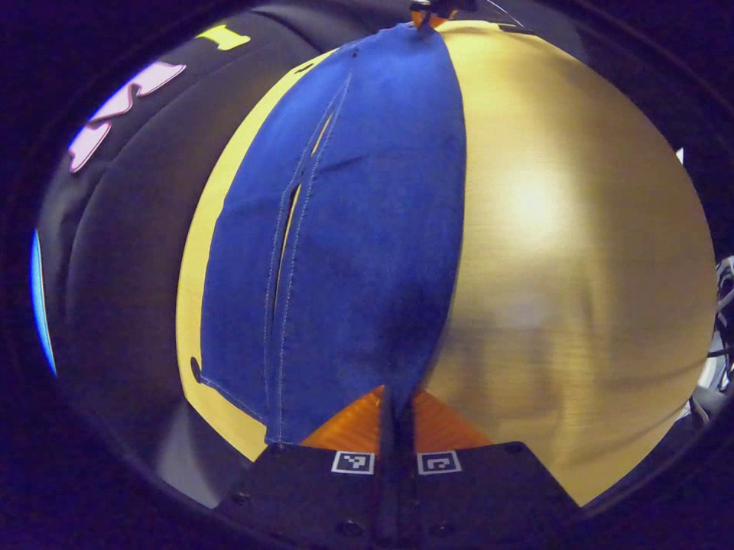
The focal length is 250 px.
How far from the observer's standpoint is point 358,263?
17.2 centimetres

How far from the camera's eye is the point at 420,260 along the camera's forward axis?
0.500ft

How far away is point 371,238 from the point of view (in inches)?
6.72

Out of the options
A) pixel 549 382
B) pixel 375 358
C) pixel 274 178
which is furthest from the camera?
pixel 274 178

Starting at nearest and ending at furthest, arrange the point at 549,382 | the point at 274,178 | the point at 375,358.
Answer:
the point at 549,382 < the point at 375,358 < the point at 274,178

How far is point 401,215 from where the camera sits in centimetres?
16.2

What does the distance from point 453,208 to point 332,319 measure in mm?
123

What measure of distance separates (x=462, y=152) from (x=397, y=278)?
0.117 metres

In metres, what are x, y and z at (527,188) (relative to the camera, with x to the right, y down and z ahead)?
(0.102, -0.066, 0.124)

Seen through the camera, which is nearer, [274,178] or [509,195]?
[509,195]

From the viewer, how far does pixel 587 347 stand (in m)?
0.092

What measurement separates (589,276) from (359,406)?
6.11 inches

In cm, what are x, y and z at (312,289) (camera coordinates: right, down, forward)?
(-4.4, 1.3, 19.1)

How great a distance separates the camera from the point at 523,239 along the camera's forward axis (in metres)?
0.123

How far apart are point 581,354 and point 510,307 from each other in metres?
0.058

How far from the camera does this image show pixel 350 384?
0.158 metres

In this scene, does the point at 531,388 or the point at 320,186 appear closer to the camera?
the point at 531,388

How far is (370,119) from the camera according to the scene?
0.627 feet

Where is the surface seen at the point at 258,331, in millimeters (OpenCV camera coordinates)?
(-109, 62, 222)

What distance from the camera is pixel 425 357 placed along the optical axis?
0.140 meters

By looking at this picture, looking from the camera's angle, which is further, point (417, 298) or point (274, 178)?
point (274, 178)

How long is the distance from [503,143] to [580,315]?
0.473ft

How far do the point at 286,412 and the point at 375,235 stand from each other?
0.191 meters
